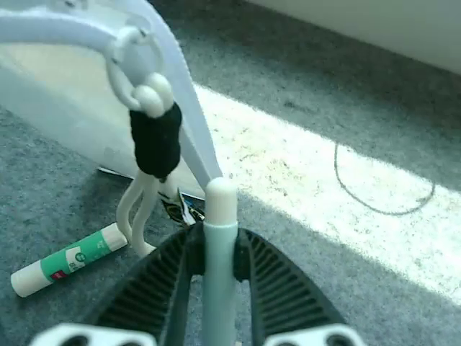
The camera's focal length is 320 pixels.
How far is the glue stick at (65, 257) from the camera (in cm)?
24.0
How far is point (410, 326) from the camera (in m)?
0.241
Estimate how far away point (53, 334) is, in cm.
6.9
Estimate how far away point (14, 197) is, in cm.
28.1
